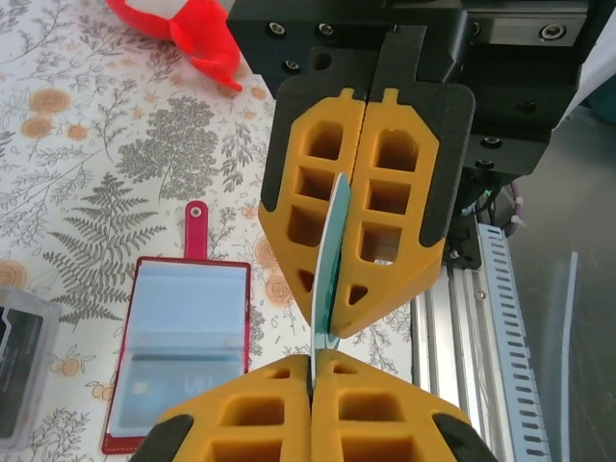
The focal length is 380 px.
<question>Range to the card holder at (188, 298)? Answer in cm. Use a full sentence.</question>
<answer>In camera coordinates, the card holder at (188, 298) has a depth of 33.5 cm.</answer>
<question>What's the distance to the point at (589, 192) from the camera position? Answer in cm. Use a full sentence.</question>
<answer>Measured from the camera, the point at (589, 192) is 55.4 cm away.</answer>
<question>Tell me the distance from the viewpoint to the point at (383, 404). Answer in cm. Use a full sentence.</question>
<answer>The depth of the point at (383, 404) is 7.0 cm.</answer>
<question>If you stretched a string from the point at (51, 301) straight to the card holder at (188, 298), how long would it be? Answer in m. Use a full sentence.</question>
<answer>The actual distance between the point at (51, 301) and the card holder at (188, 298) is close to 0.109 m.</answer>
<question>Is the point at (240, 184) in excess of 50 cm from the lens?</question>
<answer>no</answer>
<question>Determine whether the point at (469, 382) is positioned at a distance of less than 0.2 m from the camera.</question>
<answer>no</answer>
